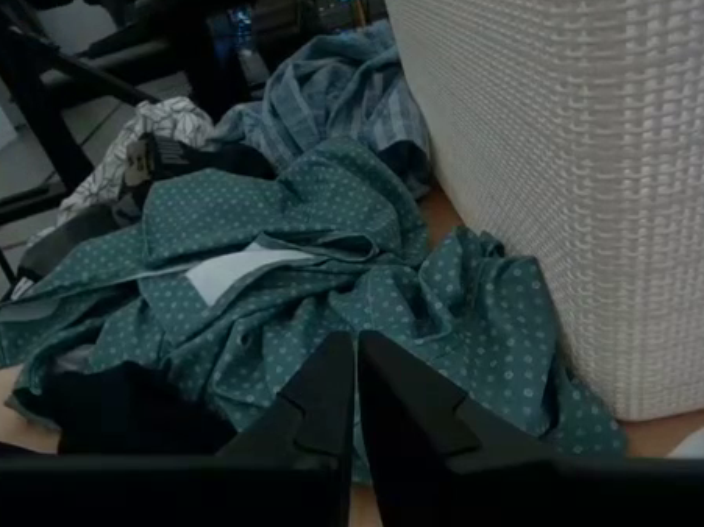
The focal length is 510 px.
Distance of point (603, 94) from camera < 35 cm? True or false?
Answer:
true
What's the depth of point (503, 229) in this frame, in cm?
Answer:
I'd say 30.0 cm.
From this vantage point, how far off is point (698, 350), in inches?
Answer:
Its depth is about 8.3 in.
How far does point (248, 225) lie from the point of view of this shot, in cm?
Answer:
Around 34.6 cm.
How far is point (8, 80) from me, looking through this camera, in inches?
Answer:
25.7 in from the camera.
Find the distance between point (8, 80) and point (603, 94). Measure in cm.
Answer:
~76.5 cm
